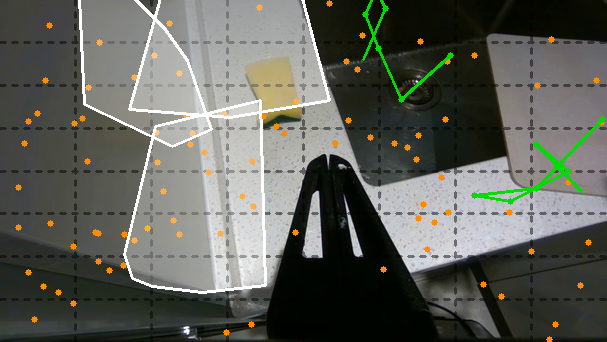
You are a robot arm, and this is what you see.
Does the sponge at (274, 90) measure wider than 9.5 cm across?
No

